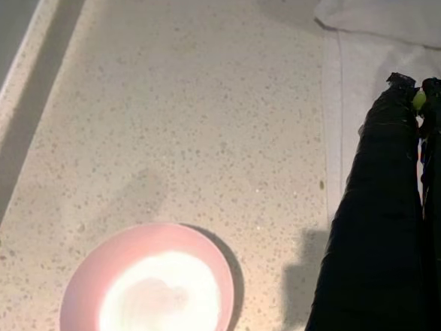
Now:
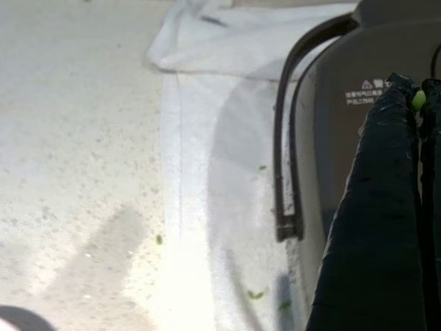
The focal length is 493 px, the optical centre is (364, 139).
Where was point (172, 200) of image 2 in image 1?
[333, 150]
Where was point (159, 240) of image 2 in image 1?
[322, 185]
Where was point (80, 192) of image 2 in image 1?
[253, 132]
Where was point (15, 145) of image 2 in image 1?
[197, 83]
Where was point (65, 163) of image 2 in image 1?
[240, 105]
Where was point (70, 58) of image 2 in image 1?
[243, 8]
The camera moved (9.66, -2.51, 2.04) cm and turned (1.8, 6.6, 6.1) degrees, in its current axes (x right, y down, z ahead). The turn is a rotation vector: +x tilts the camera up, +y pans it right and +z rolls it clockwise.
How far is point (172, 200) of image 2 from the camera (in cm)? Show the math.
Match in image 1: (333, 150)
Lens distortion: small
With the camera's turn undone = (333, 150) rotated by (-1.8, -6.6, -6.1) degrees = (278, 172)
Parallax in x = 278 - 172 = 106 px
Pixels from centre = 278 - 364 = -86 px
Depth = (focal length * move right - pixels from centre * move ahead) / parallax = (493 * 9.66 - (-86) * 2.04) / 106 = (4762.38 - (-175.44)) / 106 = 4937.82 / 106 = 46.6 cm
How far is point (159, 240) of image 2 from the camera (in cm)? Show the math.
Match in image 1: (322, 185)
Lens distortion: small
With the camera's turn undone = (322, 185) rotated by (-1.8, -6.6, -6.1) degrees = (270, 209)
Parallax in x = 270 - 159 = 111 px
Pixels from centre = 270 - 364 = -94 px
Depth = (focal length * move right - pixels from centre * move ahead) / parallax = (493 * 9.66 - (-94) * 2.04) / 111 = (4762.38 - (-191.76)) / 111 = 4954.14 / 111 = 44.6 cm
